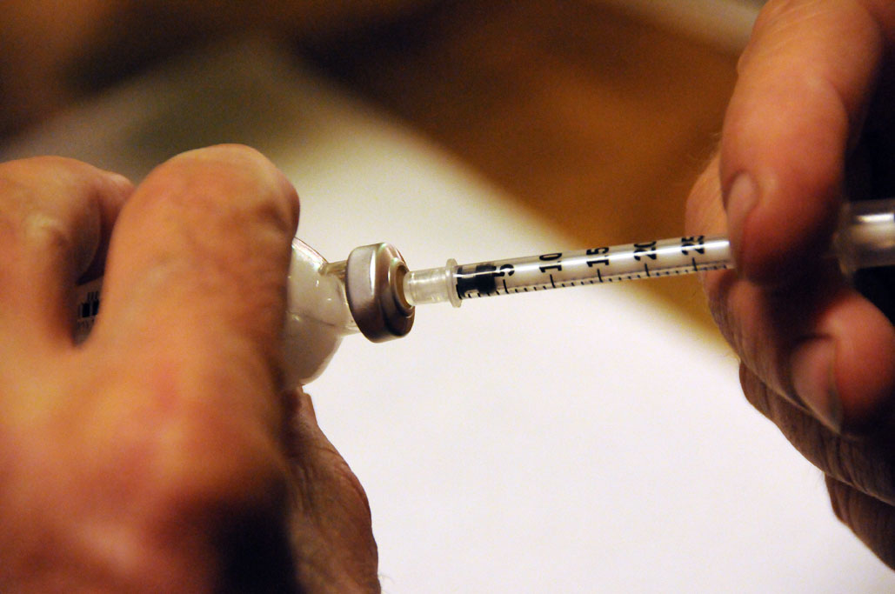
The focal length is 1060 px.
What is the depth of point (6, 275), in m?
0.132
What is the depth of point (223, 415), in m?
0.117
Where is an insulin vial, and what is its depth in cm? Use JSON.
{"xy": [318, 305], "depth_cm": 15.1}
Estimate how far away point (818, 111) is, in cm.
14.0
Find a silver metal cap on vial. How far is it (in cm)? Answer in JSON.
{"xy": [377, 291], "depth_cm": 14.6}
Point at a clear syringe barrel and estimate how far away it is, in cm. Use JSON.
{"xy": [567, 270], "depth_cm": 16.4}
